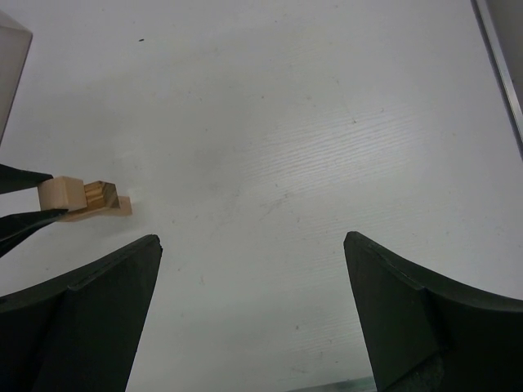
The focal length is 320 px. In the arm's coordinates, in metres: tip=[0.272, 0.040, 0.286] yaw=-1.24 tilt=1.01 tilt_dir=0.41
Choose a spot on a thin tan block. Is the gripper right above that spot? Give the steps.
Thin tan block: pixel (60, 192)
Spot straight below the gripper: (288, 239)
Offset right in the image ≈ -0.209 m
Offset up in the image ≈ 0.047 m
Image right, in the arm's axes = (cos(yaw), sin(yaw)) = (cos(-1.24), sin(-1.24)) = (0.325, -0.946)
Image up, in the arm's axes = (-sin(yaw), cos(yaw)) = (0.946, 0.325)
Move = offset right × image right + offset up × image up = -0.209 × (0.325, -0.946) + 0.047 × (0.946, 0.325) = (-0.023, 0.213) m
New position = tip + move = (0.272, 0.040) + (-0.023, 0.213) = (0.249, 0.253) m
Distance to move = √((-0.023)² + 0.213²) = 0.214 m
Lined up (within 0.02 m)? 0.214 ≥ 0.02, so no
